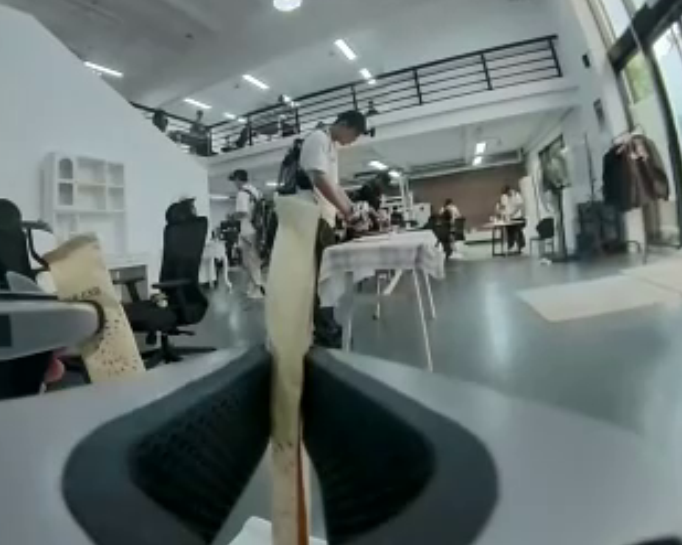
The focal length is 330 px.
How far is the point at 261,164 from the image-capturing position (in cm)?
642.0

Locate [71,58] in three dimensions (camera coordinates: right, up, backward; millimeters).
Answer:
(-3244, 2469, -2655)

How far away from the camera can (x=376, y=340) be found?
2531mm

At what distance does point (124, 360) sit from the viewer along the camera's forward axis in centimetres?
19.2

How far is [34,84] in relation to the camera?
2285 millimetres

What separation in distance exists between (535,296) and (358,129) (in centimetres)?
228.7

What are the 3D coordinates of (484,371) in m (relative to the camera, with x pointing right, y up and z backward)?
(0.785, -0.558, -1.833)

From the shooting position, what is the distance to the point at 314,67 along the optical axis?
23.773 feet

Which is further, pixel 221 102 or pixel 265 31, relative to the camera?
pixel 221 102

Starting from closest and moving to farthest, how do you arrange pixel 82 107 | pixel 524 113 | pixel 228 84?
pixel 82 107
pixel 524 113
pixel 228 84

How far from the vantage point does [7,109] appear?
6.800 feet

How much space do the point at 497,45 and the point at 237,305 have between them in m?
6.016

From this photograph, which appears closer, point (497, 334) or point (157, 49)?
point (497, 334)

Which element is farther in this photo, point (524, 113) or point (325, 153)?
point (524, 113)

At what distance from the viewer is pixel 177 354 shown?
2047 millimetres

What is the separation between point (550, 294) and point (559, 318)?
746mm

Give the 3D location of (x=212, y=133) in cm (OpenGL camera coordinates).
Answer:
(-294.1, 316.4, -683.5)

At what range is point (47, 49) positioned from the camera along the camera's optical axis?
7.644ft

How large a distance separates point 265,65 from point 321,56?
4.666ft

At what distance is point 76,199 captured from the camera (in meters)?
2.883

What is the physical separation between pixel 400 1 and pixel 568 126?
3.898 m

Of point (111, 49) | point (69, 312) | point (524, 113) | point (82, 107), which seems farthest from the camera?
point (111, 49)

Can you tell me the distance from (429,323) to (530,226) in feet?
16.089
